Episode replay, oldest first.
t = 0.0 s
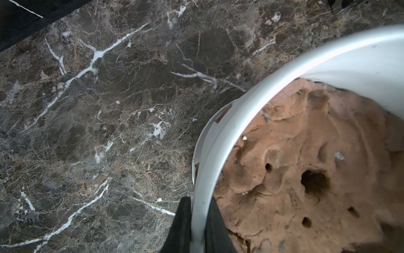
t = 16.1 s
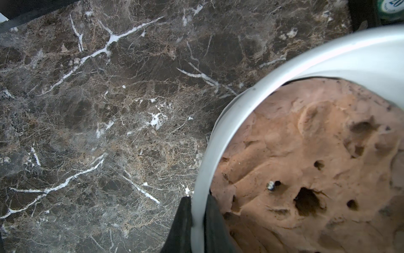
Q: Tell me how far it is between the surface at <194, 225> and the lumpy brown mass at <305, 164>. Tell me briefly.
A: Best guess: 8.3 centimetres.
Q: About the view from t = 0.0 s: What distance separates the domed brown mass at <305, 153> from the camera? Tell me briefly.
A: That's 10.6 centimetres.
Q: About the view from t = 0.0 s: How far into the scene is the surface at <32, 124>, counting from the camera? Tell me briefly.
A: I'd estimate 25.3 centimetres.
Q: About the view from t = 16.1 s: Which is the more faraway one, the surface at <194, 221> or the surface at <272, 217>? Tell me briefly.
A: The more distant is the surface at <272, 217>.
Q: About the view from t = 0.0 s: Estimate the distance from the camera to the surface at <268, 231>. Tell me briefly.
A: Around 10.4 centimetres.
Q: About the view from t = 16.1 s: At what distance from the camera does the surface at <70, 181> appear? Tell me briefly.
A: About 28.2 centimetres.
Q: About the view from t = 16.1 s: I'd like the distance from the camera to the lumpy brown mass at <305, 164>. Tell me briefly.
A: The lumpy brown mass at <305, 164> sits about 9.8 centimetres away.
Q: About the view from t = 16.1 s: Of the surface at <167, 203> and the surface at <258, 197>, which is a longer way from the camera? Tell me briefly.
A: I'd go with the surface at <167, 203>.
